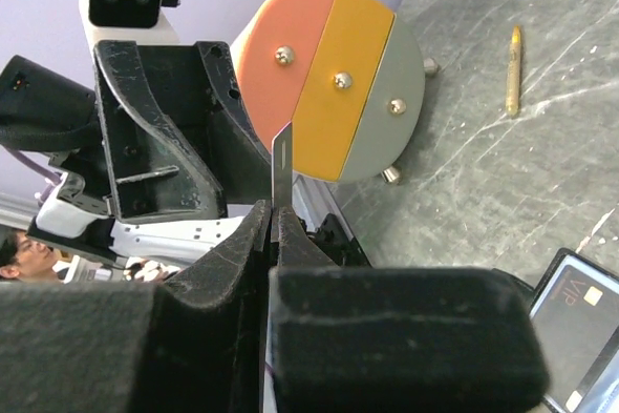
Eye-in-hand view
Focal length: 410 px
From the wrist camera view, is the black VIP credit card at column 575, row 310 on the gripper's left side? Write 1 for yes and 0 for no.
0
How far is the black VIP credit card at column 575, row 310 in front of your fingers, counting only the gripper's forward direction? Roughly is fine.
~0.02 m
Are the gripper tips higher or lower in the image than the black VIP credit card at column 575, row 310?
higher
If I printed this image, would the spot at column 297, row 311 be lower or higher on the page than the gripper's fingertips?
lower
